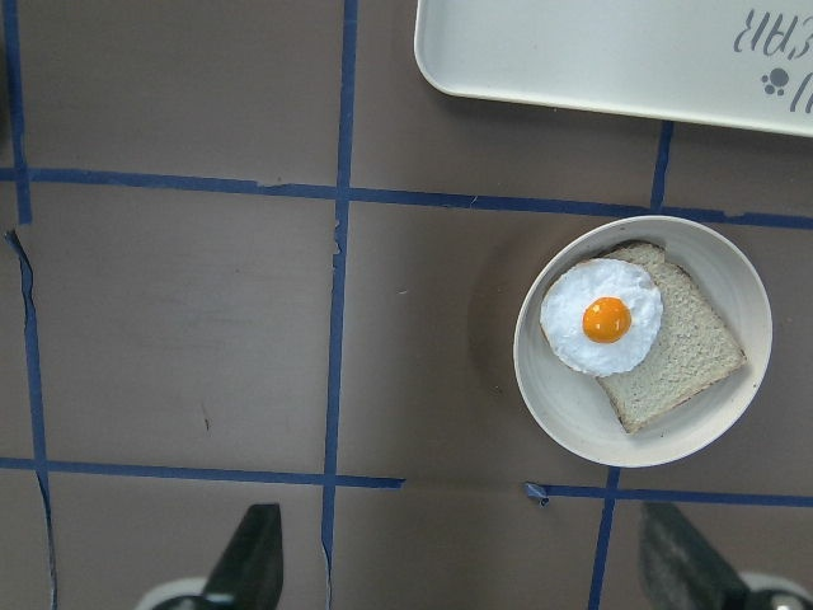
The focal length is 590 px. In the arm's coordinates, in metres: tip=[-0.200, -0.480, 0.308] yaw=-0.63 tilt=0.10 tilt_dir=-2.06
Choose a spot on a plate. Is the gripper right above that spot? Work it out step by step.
Plate: pixel (568, 403)
Spot straight below the gripper: (419, 297)
Error right in the image ≈ 0.121 m
Error up in the image ≈ -0.089 m
Image right, in the arm's axes = (cos(yaw), sin(yaw)) = (cos(-0.63), sin(-0.63)) = (0.808, -0.589)
Image up, in the arm's axes = (-sin(yaw), cos(yaw)) = (0.589, 0.808)
Move = error right × image right + error up × image up = 0.121 × (0.808, -0.589) + (-0.089) × (0.589, 0.808) = (0.045, -0.143) m
New position = tip + move = (-0.200, -0.480) + (0.045, -0.143) = (-0.155, -0.623) m
Distance to move = √(0.045² + (-0.143)²) = 0.150 m
Lined up (within 0.02 m)? 0.150 ≥ 0.02, so no
